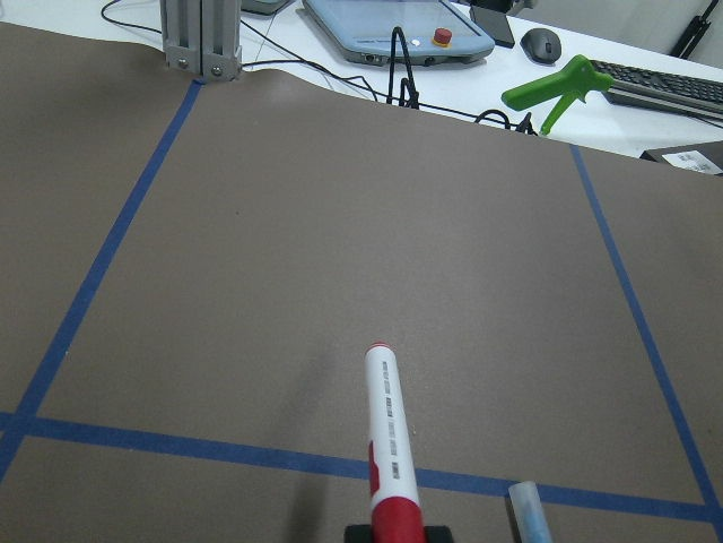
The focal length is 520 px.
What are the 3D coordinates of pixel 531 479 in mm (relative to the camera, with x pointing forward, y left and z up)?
(303, -98, -119)

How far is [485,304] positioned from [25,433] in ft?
0.972

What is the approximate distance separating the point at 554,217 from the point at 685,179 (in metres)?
0.221

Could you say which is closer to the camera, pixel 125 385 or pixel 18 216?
pixel 125 385

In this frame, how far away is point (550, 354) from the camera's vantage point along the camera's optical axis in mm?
371

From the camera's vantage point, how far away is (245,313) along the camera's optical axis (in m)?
0.340

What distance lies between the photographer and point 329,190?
445mm

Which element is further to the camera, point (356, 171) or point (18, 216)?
point (356, 171)

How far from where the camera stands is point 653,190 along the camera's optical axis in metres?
0.558

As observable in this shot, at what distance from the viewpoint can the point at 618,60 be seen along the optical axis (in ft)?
3.607

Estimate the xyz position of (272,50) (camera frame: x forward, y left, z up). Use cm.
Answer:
(82.2, 13.9, 35.0)

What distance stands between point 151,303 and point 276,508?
5.89 inches

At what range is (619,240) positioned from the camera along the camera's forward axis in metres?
0.482

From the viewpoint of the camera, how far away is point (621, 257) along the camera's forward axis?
0.466 meters

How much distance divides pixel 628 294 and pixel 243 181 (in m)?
0.330

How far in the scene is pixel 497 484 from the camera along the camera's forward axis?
0.297 metres

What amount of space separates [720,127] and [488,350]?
0.895 meters

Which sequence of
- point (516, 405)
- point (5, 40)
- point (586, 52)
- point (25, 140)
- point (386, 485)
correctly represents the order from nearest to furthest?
point (386, 485)
point (516, 405)
point (25, 140)
point (5, 40)
point (586, 52)

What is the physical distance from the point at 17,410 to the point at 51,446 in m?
0.029

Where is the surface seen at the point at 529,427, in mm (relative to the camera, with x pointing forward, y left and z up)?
(326, -104, -95)

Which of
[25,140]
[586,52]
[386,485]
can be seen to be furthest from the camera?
[586,52]

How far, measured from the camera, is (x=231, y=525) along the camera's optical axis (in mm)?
254

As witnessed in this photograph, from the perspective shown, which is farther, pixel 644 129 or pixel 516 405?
pixel 644 129
